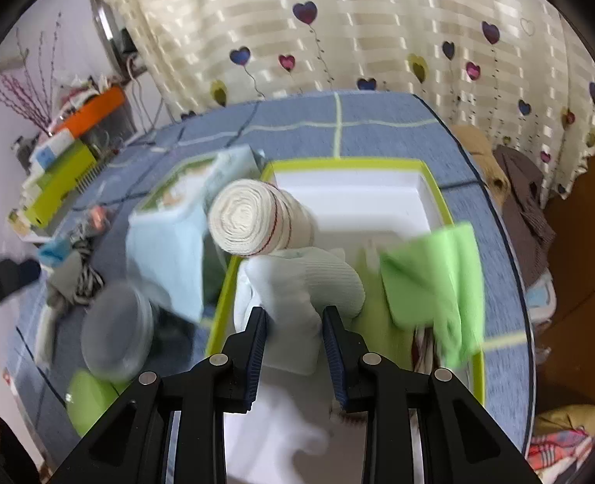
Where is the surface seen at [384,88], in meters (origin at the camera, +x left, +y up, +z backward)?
(-0.205, 0.364, -0.453)

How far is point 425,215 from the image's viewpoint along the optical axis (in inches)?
7.69

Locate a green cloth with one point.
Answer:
(437,275)

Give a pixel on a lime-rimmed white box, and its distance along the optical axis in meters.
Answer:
[347, 165], 0.214 meters

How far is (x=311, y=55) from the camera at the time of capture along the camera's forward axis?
0.442 metres

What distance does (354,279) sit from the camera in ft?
0.407

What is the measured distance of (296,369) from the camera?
12.2 cm

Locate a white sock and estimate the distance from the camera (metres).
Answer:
(305, 283), 0.113 metres

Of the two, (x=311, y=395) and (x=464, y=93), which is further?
(x=464, y=93)

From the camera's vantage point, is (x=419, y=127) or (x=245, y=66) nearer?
(x=419, y=127)

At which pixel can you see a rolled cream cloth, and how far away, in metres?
(250, 217), 0.125 metres

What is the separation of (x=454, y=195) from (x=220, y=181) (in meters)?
0.214

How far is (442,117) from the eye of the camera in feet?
1.461

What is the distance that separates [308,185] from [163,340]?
0.194 metres

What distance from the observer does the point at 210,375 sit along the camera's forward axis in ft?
0.215

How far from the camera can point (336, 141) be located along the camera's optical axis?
0.293m

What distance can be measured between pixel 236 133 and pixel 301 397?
1.284ft

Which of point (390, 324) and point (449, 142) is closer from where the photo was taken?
point (390, 324)

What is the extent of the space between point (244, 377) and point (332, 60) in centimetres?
60.8

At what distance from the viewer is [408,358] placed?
0.342 ft

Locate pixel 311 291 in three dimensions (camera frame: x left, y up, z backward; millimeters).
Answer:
(-7, -24, -114)
